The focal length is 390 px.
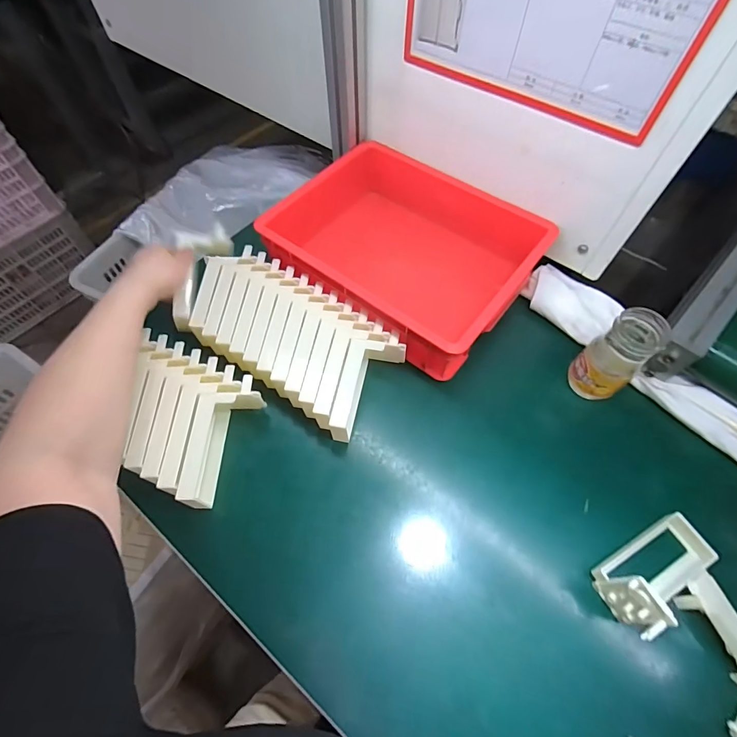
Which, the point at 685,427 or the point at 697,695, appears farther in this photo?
the point at 685,427

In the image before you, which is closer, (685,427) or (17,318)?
(685,427)

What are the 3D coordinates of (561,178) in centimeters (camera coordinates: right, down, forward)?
(24.4, -23.9, 50.0)

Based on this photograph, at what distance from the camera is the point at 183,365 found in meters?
0.469

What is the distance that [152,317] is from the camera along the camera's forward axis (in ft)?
1.626

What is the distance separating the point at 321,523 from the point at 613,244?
50.3 cm

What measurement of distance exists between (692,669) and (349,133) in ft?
2.506

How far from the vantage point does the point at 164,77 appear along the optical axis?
1698 millimetres

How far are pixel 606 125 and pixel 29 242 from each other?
1.649 m

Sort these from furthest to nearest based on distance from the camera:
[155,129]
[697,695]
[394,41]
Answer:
[155,129]
[394,41]
[697,695]

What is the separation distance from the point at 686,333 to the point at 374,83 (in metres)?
0.525

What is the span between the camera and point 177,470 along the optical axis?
41.0cm

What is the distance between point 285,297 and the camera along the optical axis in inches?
20.71

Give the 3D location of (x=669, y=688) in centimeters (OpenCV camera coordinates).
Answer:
(27.9, 29.8, 36.4)

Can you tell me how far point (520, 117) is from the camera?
489 mm

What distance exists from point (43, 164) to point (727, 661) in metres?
2.655

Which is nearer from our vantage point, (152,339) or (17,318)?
(152,339)

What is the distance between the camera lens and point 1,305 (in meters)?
1.324

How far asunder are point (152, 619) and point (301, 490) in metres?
0.408

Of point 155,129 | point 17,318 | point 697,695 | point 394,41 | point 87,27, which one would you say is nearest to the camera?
point 697,695

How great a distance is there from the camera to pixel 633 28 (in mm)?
365

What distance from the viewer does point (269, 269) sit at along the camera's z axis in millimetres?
548

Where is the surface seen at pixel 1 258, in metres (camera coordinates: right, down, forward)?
(-1.210, -0.361, 1.283)
